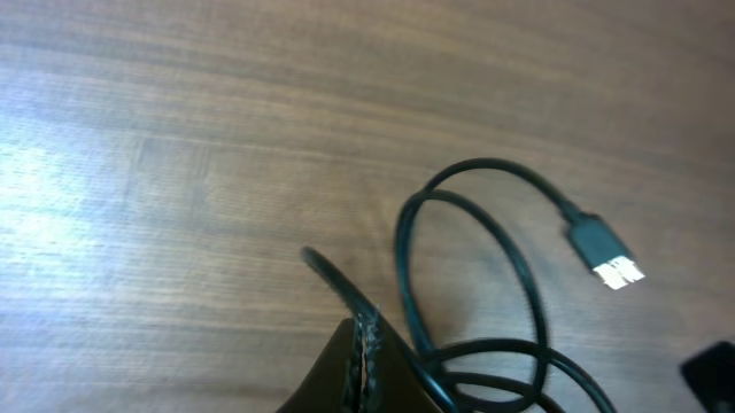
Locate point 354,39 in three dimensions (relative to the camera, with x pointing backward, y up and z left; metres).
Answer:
(-0.262, 0.119, 0.010)

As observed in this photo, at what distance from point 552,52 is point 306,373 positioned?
308mm

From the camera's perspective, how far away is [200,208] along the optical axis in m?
0.216

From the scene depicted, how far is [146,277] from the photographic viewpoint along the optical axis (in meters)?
0.203

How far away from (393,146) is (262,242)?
10.7cm

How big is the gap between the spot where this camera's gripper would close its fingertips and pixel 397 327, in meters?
0.144

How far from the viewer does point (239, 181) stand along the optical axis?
0.736 feet

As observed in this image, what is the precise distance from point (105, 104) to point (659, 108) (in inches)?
16.78

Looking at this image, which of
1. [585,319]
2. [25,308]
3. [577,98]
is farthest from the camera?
[577,98]

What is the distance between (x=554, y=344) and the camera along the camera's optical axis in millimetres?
257

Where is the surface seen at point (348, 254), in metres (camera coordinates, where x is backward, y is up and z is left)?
(-0.233, -0.029, 0.012)

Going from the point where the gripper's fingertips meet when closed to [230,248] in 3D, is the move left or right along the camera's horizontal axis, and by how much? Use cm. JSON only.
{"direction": "left", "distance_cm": 7.9}

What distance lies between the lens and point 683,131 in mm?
328

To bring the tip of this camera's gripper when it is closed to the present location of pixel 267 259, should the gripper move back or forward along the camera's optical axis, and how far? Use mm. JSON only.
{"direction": "forward", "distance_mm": 125}

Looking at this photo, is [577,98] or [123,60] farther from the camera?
[577,98]

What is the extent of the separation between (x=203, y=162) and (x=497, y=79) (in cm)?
22.1

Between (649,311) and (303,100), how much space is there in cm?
30.0

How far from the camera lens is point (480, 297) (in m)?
0.250

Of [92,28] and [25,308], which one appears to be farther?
[92,28]

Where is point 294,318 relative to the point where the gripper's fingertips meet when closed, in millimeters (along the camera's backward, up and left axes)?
(-123, -31, 42)

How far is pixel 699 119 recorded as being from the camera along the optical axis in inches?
13.23

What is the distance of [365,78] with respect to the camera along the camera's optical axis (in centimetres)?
25.9

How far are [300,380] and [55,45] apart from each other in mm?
239

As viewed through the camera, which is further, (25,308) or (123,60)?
(123,60)

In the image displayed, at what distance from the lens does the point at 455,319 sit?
0.242 metres

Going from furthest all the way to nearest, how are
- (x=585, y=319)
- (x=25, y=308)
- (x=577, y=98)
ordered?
(x=577, y=98) → (x=585, y=319) → (x=25, y=308)

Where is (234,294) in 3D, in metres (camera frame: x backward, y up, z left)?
(-0.212, -0.049, 0.076)
